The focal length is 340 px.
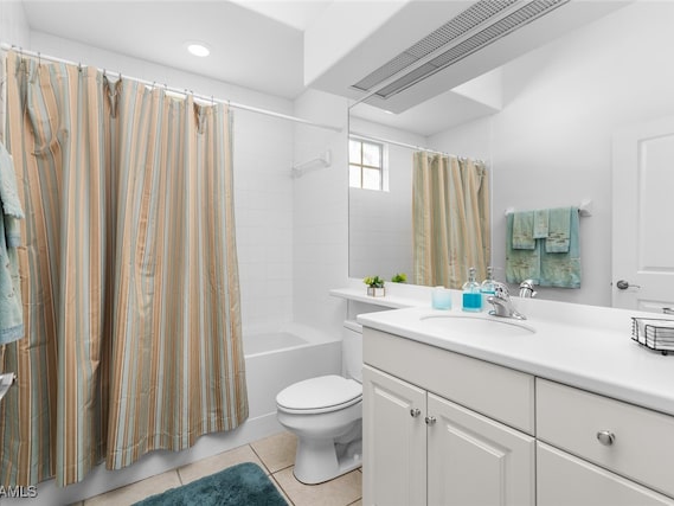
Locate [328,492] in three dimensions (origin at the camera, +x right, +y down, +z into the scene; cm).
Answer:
(-4, 112, 159)

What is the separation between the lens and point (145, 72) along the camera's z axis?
233 centimetres

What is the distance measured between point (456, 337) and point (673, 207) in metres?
0.72

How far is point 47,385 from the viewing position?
1.50 m

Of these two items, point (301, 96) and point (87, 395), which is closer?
point (87, 395)

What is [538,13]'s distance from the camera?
4.01 feet

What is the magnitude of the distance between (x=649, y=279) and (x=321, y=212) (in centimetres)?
195

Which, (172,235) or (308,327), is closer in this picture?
(172,235)

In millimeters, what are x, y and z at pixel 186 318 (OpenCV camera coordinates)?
(-793, 343, 1788)

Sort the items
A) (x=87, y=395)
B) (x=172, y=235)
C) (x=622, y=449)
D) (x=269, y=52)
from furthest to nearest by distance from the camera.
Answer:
(x=269, y=52) > (x=172, y=235) > (x=87, y=395) > (x=622, y=449)

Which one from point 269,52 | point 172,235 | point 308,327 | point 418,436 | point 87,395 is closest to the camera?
point 418,436

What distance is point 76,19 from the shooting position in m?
1.89

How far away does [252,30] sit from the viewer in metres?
1.97

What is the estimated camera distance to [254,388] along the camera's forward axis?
2.05 meters

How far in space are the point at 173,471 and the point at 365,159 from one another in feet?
6.70

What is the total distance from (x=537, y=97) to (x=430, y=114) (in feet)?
1.67

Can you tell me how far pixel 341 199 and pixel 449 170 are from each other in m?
0.90

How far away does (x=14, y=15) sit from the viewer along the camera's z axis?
5.23 feet

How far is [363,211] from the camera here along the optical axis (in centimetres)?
220

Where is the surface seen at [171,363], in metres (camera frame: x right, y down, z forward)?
(-0.87, 0.58, 1.79)

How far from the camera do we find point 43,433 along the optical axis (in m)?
1.48

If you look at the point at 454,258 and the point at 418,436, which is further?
the point at 454,258

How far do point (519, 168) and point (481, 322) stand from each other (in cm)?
64
